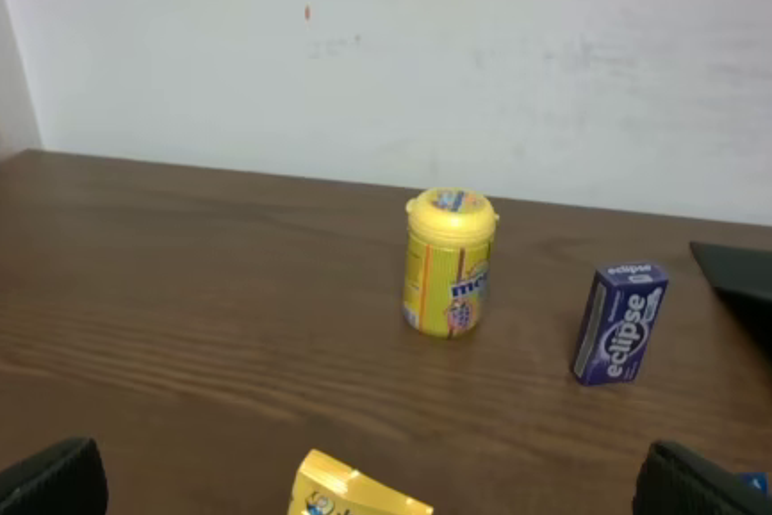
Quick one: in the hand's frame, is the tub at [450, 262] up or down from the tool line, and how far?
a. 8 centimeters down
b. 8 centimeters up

a

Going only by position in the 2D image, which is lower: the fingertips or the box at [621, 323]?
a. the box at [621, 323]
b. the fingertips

b

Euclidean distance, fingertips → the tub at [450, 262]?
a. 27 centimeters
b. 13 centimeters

a

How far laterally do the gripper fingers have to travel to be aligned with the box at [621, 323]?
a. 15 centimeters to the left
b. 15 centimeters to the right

b

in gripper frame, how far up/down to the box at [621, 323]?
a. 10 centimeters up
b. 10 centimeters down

b

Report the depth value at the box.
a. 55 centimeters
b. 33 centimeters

b

